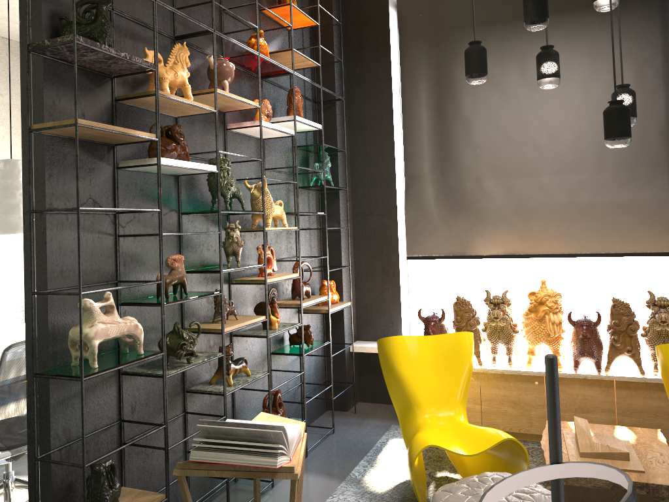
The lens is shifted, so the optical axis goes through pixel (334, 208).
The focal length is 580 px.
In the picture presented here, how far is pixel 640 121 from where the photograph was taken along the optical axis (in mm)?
4489

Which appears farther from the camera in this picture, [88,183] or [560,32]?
[560,32]

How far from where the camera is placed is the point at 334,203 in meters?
5.13

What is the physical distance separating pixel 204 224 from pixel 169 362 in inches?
35.9

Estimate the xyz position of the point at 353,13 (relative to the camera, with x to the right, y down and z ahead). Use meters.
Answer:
(0.18, -1.83, 5.41)

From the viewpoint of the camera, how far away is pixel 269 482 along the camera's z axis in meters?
3.61

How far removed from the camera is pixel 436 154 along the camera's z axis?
511 centimetres

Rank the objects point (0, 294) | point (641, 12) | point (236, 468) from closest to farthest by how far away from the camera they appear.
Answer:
1. point (0, 294)
2. point (236, 468)
3. point (641, 12)

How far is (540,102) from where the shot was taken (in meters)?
4.77

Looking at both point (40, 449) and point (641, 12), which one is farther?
point (641, 12)

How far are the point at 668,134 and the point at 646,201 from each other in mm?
532

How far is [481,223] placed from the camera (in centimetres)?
490

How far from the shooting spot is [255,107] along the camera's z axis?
368cm

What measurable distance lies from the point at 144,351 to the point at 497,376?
2.67m

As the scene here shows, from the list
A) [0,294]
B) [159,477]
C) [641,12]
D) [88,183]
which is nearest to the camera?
[0,294]

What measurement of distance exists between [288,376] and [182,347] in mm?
1778

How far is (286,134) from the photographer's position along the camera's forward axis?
4085mm

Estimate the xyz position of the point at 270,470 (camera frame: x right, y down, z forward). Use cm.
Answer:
(-28, 114, 251)

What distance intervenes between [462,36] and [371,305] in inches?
98.8

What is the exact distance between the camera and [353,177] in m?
5.38

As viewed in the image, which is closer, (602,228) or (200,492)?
(200,492)

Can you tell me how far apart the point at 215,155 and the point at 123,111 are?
82cm

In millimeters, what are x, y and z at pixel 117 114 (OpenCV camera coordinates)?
(-1083, -475, 2890)
